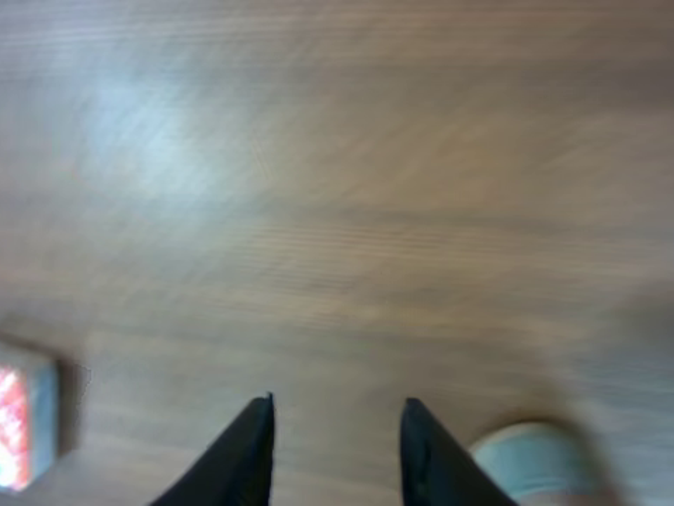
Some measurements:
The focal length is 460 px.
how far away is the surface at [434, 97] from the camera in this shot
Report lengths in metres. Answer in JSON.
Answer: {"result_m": 0.191}
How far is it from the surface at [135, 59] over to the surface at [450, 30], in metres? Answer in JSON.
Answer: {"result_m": 0.146}
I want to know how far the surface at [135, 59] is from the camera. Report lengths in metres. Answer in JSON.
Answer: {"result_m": 0.216}
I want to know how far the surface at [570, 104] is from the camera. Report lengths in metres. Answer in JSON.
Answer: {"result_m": 0.180}
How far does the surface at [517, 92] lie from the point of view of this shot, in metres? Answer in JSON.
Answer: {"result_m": 0.184}
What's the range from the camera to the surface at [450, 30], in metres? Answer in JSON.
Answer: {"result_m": 0.185}
